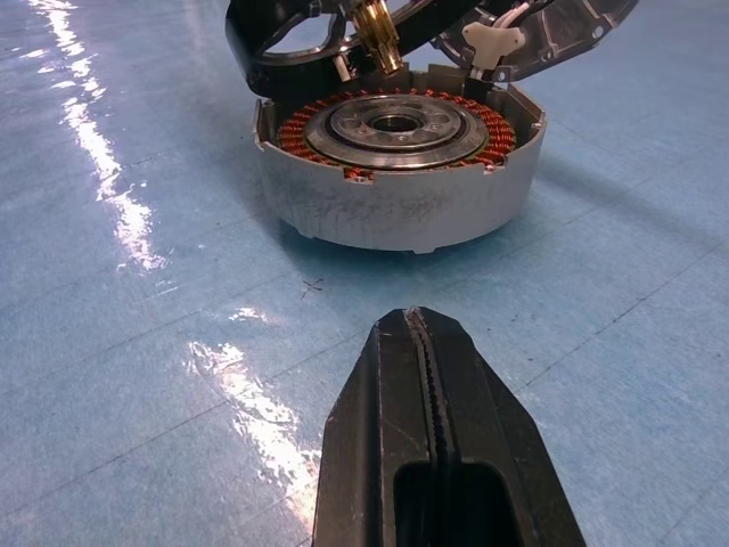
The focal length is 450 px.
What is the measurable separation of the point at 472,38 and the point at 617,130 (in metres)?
0.094

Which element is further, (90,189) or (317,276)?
(90,189)

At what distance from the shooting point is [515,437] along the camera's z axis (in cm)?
6.4

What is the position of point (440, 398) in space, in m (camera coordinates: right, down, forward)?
(0.012, 0.019, 0.068)

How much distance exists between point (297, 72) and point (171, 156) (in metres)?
0.087

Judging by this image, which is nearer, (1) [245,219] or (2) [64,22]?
(1) [245,219]

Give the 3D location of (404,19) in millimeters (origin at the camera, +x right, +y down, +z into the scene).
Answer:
(15, -82, 145)

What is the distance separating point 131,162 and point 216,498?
16.4cm

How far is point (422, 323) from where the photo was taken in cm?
8.9

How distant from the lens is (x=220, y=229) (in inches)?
6.42

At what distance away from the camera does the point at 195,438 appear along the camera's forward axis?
0.104 m

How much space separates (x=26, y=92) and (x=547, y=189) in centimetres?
30.7

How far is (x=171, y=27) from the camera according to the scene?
37.2cm

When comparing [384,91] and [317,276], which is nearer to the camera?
[317,276]

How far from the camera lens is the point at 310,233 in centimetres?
13.8

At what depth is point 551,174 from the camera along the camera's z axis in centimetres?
18.5

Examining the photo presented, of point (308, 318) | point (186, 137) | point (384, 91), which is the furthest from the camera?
point (186, 137)

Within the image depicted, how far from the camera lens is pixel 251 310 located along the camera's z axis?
0.133 meters

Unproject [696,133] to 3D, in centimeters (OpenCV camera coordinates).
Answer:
(15.9, -6.5, 20.9)

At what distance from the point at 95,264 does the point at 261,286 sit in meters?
0.060

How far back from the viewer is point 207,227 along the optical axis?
0.164 m

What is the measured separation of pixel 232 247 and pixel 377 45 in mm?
83

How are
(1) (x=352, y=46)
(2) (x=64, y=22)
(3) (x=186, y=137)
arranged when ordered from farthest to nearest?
1. (2) (x=64, y=22)
2. (3) (x=186, y=137)
3. (1) (x=352, y=46)
